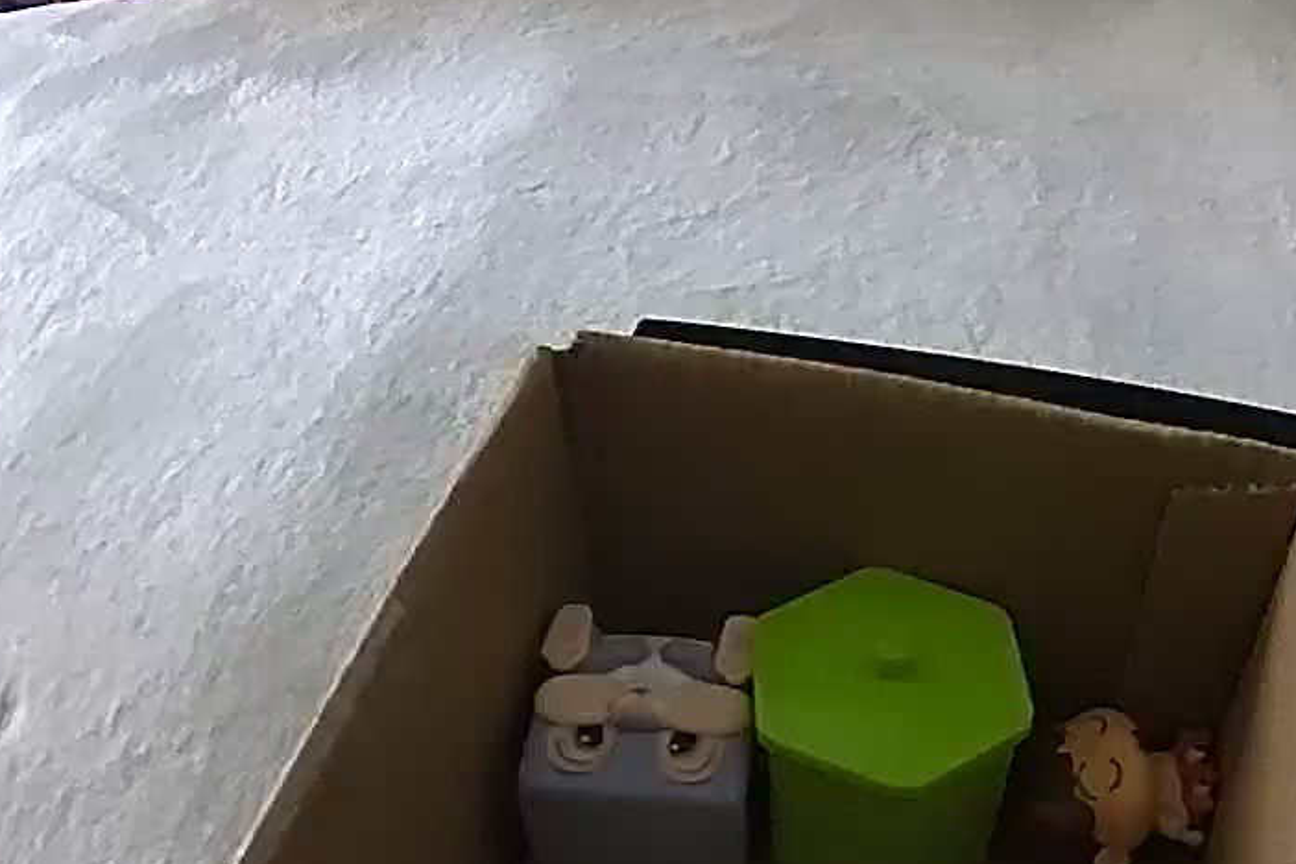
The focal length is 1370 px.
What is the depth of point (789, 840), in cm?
26.5
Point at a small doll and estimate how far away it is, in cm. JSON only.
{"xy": [1121, 780], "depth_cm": 25.5}
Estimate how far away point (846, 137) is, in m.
0.523
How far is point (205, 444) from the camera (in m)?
0.426
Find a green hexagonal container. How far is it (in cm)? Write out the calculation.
Location: (892, 735)
Edges: (764, 755), (1030, 724)
Span in pixels = sqrt((1030 - 764)^2 + (755 - 724)^2) = 268 px
Real span: about 5.0 cm
Distance from the camera = focal length * real span / span in pixels = 1370 * 5.0 / 268 = 25.6 cm
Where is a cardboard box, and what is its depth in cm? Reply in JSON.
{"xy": [362, 744], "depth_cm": 22.0}
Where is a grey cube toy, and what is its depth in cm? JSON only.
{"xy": [632, 770], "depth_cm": 25.8}
